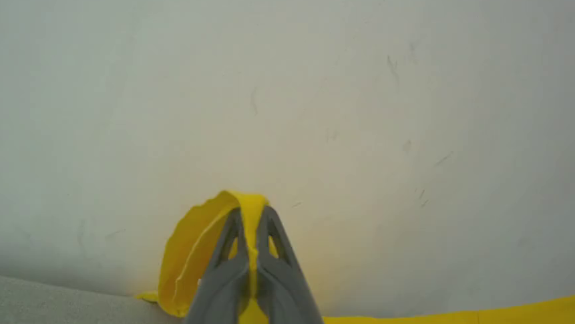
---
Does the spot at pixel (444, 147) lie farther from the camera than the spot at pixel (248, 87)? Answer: yes
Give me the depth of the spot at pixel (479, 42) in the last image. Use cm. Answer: ~34.8 cm
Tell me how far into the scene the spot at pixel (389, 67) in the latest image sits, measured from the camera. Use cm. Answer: ~33.4 cm
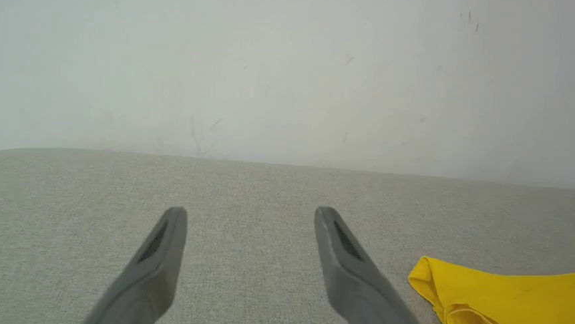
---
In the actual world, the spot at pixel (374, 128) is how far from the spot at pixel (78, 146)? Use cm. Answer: ~52.2 cm
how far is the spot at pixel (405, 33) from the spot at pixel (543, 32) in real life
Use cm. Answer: ~21.9 cm
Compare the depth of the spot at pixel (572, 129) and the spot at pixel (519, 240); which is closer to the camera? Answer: the spot at pixel (519, 240)
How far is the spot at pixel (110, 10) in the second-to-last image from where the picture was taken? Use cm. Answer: ~25.9 cm
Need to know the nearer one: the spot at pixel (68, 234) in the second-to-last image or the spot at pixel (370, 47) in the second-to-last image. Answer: the spot at pixel (370, 47) in the second-to-last image
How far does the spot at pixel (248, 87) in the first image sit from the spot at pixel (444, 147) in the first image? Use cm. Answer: ~24.1 cm
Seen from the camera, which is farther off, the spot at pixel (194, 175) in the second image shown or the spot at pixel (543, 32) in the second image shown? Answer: the spot at pixel (543, 32) in the second image shown
